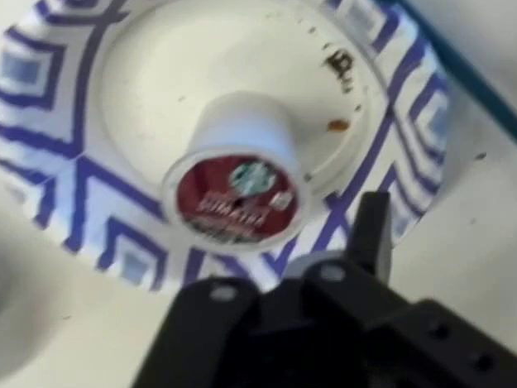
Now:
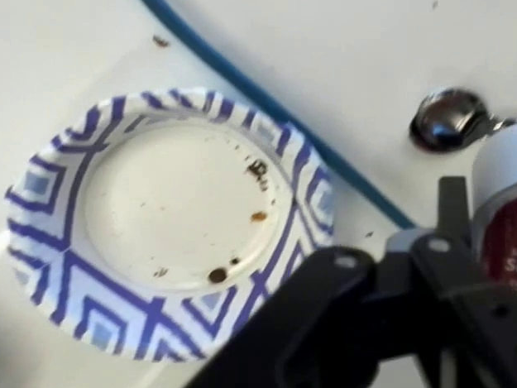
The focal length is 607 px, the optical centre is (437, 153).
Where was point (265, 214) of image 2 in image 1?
[346, 123]
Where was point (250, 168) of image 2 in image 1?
[329, 60]
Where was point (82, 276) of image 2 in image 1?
[103, 191]
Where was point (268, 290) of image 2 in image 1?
[348, 222]
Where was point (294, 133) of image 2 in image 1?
[404, 22]
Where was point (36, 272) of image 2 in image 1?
[37, 188]
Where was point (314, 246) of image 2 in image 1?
[417, 175]
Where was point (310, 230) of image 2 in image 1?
[412, 154]
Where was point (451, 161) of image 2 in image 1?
out of view
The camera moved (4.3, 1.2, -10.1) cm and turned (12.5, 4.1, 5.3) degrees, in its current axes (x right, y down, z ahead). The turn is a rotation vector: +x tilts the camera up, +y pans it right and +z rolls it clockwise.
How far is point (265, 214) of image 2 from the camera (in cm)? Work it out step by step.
Match in image 1: (346, 123)
Lens distortion: small
Without the rotation = (346, 123) rotated by (-12.5, -4.1, -5.3) degrees = (303, 268)
Parallax in y = 268 - 214 = 54 px
Pixels from centre = 268 - 153 = 115 px
Depth = (focal length · move down - pixels from centre · move ahead) / parallax = (607 · 1.2 - 115 · (-10.1)) / 54 = (728.4 - (-1161.5)) / 54 = 1889.9 / 54 = 35.0 cm
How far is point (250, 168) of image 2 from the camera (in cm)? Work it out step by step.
Match in image 1: (329, 60)
Lens distortion: small
Without the rotation = (329, 60) rotated by (-12.5, -4.1, -5.3) degrees = (282, 205)
Parallax in y = 205 - 168 = 37 px
Pixels from centre = 205 - 153 = 52 px
Depth = (focal length · move down - pixels from centre · move ahead) / parallax = (607 · 1.2 - 52 · (-10.1)) / 37 = (728.4 - (-525.2)) / 37 = 1253.6 / 37 = 33.9 cm
